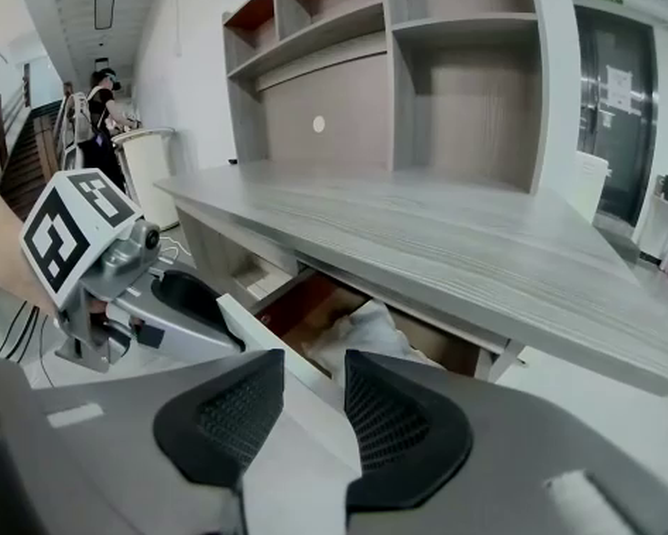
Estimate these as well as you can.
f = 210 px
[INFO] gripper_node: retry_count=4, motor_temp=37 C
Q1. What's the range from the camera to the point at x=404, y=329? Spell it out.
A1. Twenty-four centimetres.

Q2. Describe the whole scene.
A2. A gripper with black ribbed fingertips is in front of a grey wood-grain desk with shelves above it, and an open drawer below the desktop holds some pale, crumpled material. Another gripper device carrying black-and-white square markers is on the left. Farther back, a person in dark clothes stands near a white, rounded piece of furniture.

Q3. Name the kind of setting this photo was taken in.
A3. An indoor room with a desk

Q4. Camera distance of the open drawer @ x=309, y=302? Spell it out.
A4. Twenty-five centimetres.

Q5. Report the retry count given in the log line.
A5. The retry count is 4.

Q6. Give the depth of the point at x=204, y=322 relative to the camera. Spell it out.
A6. Fifteen centimetres.

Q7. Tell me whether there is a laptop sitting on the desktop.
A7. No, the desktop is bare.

